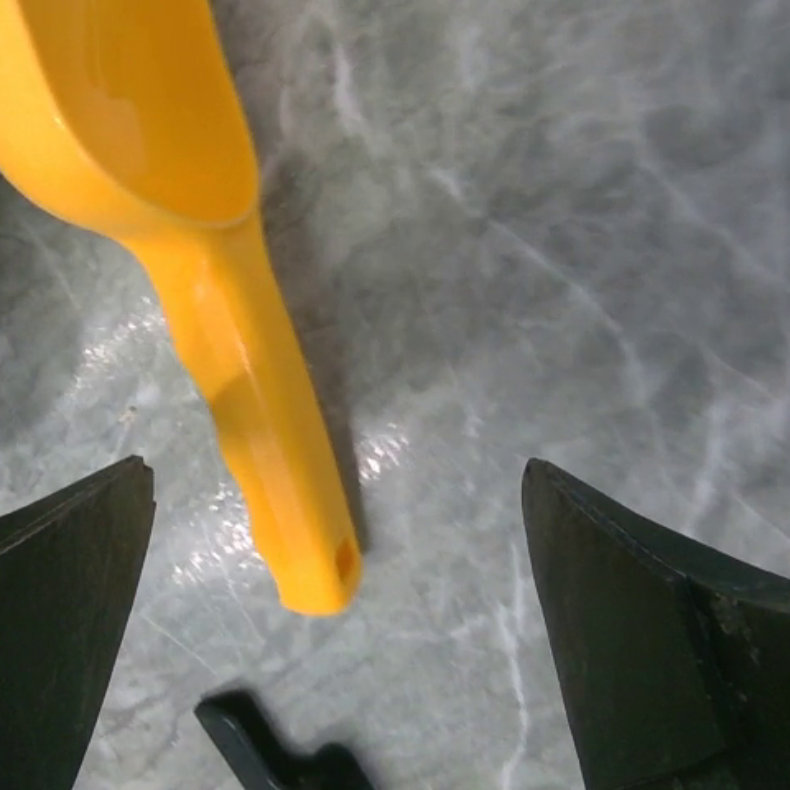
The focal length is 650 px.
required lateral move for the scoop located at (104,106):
left
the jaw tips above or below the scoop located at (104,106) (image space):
below
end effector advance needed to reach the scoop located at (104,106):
3.4 cm
